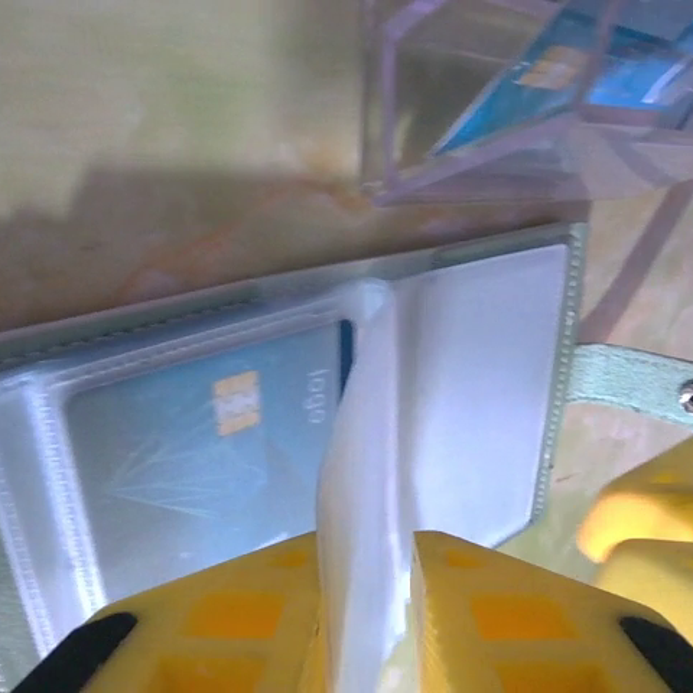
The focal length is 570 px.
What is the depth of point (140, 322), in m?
0.092
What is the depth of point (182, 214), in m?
0.094
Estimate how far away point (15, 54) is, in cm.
7.4
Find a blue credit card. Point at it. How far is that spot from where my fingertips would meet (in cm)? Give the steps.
Where the fingertips would meet: pixel (374, 523), depth ≈ 9.5 cm
Blue credit card: pixel (199, 454), depth ≈ 9.9 cm
Forward = object depth - fingertip depth = 9.9 - 9.5 = 0.4 cm
Right of the fingertips ≈ -3.0 cm
Down from the fingertips ≈ -1.1 cm
Straight-line distance = √(forward² + right² + down²) = √(0.4² + (-3.0)² + (-1.1)²) = 3.2 cm
